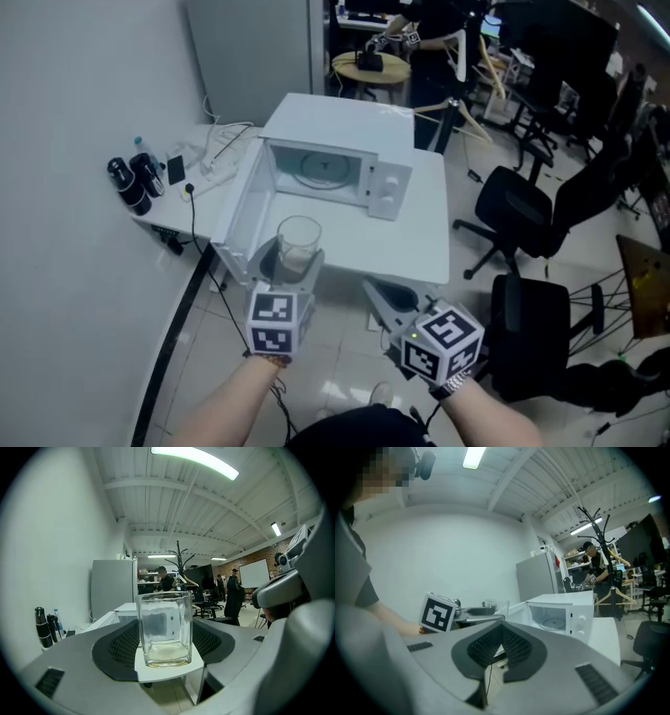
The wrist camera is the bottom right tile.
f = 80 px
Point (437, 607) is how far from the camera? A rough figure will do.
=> The depth of point (437, 607) is 12 centimetres.
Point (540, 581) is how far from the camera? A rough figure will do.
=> The depth of point (540, 581) is 94 centimetres.
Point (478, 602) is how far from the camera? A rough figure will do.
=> The depth of point (478, 602) is 94 centimetres.
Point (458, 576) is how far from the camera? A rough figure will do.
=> The depth of point (458, 576) is 88 centimetres.
